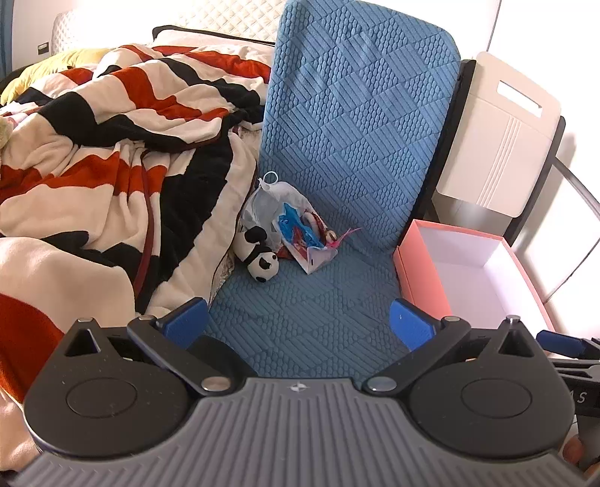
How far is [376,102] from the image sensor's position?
1.609ft

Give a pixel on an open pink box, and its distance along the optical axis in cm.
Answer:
[469,274], 66.2 cm

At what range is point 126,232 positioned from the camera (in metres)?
0.32

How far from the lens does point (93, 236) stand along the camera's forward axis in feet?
0.92

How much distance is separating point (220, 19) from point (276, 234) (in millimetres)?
1095

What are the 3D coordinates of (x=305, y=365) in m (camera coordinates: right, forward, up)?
(0.005, 0.424, -0.211)

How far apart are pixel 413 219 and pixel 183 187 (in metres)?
0.49

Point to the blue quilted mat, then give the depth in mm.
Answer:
(311,311), 509 mm

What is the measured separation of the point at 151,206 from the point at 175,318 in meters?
0.33

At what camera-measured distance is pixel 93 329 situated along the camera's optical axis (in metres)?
0.07

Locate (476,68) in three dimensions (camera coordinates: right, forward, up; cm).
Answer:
(35.3, 41.5, 33.7)

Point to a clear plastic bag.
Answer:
(300,229)

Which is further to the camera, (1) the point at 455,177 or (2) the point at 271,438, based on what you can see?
(1) the point at 455,177

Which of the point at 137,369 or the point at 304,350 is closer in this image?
the point at 137,369

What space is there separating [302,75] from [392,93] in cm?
17.5

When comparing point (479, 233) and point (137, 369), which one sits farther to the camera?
point (479, 233)

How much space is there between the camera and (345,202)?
62.7 centimetres

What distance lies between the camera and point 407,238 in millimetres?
604

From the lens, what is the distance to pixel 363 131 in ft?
1.73

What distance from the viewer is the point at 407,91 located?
0.47 meters

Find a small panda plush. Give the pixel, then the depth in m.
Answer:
(260, 256), 0.531 m
